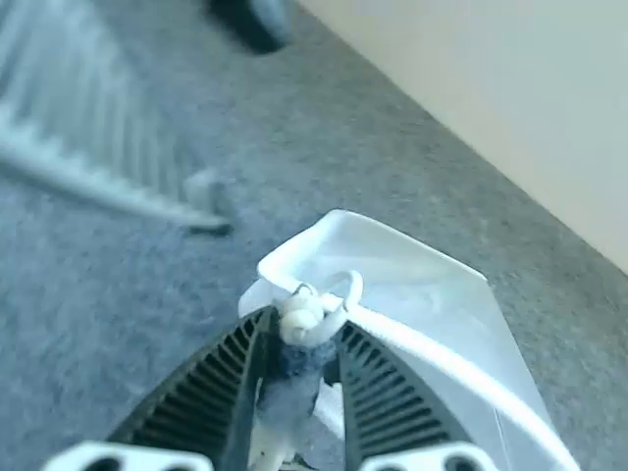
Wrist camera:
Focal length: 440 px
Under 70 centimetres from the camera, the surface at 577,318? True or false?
true
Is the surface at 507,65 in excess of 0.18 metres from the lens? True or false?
true
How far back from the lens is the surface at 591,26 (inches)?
14.7
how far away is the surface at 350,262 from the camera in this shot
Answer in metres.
0.311
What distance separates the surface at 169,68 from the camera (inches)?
15.4
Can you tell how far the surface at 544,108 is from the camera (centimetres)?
42.8
